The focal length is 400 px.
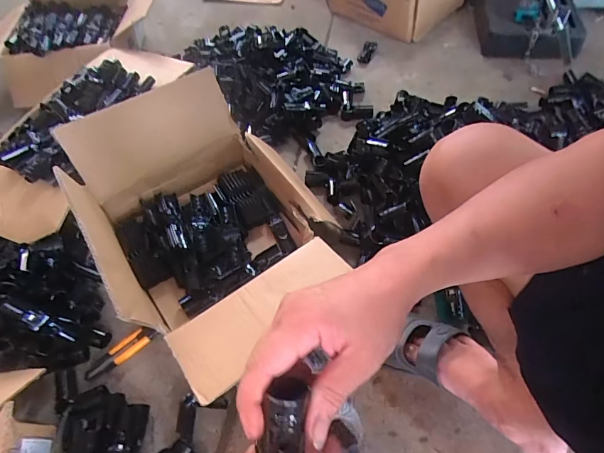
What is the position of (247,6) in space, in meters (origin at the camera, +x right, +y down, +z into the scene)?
(-0.209, -0.844, 1.546)

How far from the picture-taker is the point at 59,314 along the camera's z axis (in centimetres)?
74.6

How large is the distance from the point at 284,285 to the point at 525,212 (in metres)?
0.410

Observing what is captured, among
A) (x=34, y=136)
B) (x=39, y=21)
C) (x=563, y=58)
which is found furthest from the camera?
(x=39, y=21)

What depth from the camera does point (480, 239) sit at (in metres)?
0.321

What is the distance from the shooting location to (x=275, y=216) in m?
0.823

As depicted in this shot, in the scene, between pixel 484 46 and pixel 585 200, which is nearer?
pixel 585 200

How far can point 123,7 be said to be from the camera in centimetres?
148.2

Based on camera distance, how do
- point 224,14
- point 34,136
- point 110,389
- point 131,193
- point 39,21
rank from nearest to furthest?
point 110,389, point 131,193, point 34,136, point 39,21, point 224,14

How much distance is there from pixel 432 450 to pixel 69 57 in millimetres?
1366

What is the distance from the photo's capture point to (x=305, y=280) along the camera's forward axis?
673 mm

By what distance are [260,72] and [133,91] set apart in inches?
12.88

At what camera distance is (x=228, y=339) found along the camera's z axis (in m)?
0.615

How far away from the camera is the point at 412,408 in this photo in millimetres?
651

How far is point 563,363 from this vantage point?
1.391ft

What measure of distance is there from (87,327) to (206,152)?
402 mm

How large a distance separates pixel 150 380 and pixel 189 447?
14.6 centimetres

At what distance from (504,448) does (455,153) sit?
1.630 feet

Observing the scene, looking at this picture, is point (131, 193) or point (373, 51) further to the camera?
point (373, 51)

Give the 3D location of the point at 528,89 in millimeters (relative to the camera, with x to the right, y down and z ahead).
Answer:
(590, -357, 1051)

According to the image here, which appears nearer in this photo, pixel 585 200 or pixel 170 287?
pixel 585 200

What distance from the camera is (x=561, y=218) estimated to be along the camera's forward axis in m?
0.322

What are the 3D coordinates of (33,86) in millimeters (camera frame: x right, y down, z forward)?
(-810, -420, 1213)
